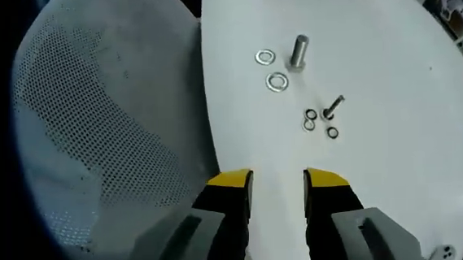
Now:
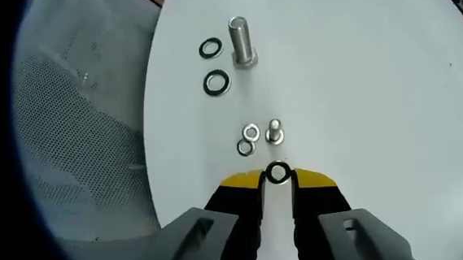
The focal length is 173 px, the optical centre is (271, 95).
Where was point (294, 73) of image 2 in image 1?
[330, 75]
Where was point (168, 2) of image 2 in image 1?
[205, 16]
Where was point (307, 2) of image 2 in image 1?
[326, 25]
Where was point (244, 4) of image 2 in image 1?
[281, 25]
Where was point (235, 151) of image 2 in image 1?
[302, 129]
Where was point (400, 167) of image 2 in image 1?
[406, 135]
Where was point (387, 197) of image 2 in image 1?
[402, 155]
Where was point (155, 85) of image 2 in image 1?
[216, 84]
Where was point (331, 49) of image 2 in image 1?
[349, 59]
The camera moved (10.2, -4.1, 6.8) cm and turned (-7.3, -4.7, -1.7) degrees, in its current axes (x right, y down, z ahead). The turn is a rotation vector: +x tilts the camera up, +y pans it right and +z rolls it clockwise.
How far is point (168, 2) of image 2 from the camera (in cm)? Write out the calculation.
Match in image 1: (205, 16)
Lens distortion: too large to triangulate
Depth by eye ≈ 28.4 cm
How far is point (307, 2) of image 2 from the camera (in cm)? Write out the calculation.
Match in image 1: (326, 25)
Lens distortion: too large to triangulate
Depth by eye ≈ 26.7 cm
